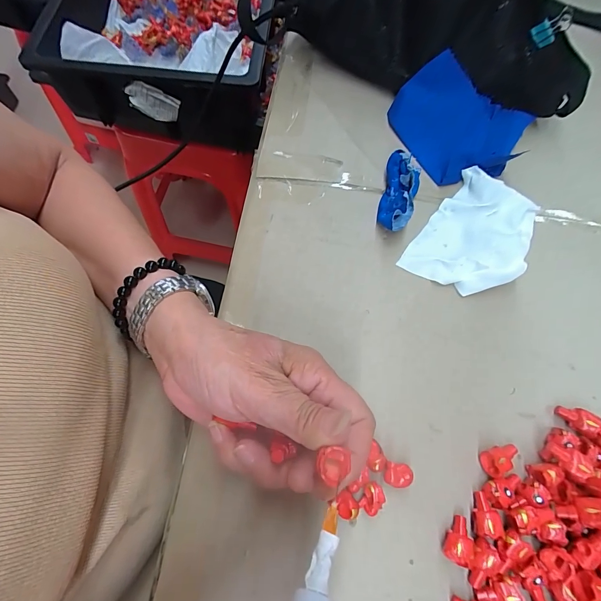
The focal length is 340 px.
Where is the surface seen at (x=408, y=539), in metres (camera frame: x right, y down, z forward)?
(0.069, 0.152, 0.216)

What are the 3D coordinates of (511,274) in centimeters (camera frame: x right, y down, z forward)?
(15.8, -2.0, 25.5)

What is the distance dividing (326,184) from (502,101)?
0.607 feet

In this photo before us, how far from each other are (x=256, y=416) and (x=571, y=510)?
207 millimetres

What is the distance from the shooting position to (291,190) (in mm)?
305

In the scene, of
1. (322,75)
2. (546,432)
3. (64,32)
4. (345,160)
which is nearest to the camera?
(546,432)

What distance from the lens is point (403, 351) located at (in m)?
0.254

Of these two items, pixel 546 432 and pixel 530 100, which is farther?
pixel 530 100

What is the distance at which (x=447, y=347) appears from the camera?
257mm

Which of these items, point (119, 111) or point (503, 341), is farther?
point (119, 111)

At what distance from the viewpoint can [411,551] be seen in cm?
21.4

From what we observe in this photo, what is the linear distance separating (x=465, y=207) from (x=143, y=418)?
0.308 metres

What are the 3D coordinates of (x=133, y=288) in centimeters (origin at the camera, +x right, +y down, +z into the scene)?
(-10.9, -0.8, 22.1)

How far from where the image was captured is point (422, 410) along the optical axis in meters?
0.243

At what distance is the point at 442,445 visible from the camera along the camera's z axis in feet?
0.773

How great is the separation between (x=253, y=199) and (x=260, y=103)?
391 millimetres

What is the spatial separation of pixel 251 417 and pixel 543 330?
0.234 metres

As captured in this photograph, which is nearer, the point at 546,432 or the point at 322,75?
the point at 546,432

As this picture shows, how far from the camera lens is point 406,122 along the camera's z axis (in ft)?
1.076

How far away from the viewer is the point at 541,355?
10.15 inches

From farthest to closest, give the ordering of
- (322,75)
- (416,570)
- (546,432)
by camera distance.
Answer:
(322,75) > (546,432) > (416,570)

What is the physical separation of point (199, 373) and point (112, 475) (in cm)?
11.1

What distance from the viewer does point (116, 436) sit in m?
0.220
